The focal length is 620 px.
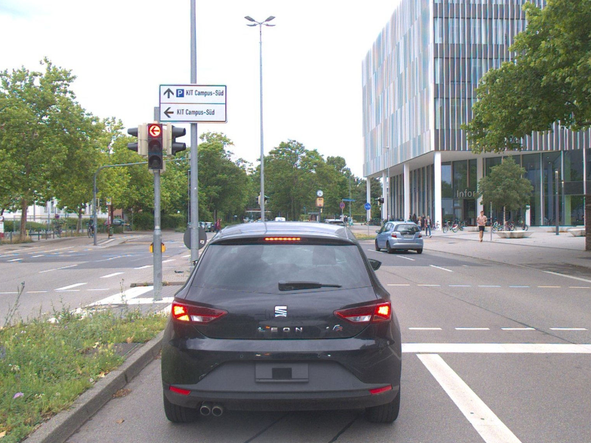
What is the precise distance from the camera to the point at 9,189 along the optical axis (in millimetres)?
41153

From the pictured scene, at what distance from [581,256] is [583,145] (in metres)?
46.1

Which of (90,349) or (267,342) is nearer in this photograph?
(267,342)

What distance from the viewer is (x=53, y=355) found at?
5.78 m

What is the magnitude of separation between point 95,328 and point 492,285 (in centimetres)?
1005

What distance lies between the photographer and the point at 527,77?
2105 cm

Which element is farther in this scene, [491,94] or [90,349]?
[491,94]

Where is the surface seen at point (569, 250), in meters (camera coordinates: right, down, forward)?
(11.96, 1.19, 26.82)

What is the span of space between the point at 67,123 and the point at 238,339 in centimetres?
4246

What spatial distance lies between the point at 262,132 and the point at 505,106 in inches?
923

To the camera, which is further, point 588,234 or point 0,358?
point 588,234

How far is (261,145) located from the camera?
42.3m

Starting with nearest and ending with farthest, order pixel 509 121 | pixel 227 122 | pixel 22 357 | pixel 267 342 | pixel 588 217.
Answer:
pixel 267 342 → pixel 22 357 → pixel 227 122 → pixel 509 121 → pixel 588 217

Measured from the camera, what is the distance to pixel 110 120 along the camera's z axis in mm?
73675

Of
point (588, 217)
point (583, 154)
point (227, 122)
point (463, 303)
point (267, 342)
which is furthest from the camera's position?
point (583, 154)

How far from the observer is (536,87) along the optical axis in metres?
20.9

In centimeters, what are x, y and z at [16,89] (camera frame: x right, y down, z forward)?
(-1975, -896, 4489)

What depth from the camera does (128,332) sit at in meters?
7.37

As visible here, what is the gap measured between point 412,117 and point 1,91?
45277 mm

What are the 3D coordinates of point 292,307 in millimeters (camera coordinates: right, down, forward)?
(-19, 525, 4024)

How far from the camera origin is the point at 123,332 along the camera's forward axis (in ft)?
23.9

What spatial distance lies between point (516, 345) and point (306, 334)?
432cm

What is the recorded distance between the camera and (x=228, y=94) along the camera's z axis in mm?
16086
